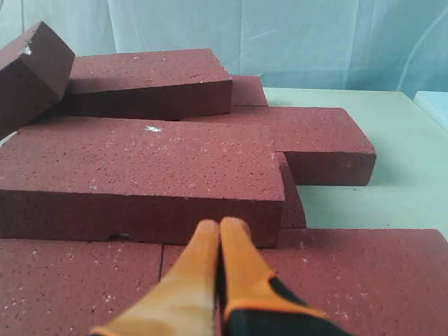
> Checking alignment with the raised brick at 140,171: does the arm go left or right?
Left
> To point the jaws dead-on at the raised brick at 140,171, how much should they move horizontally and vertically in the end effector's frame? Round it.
Left 6 cm and down 4 cm
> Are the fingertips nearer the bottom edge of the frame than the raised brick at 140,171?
Yes
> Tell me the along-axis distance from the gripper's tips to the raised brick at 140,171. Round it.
15 cm
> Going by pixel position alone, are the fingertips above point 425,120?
No
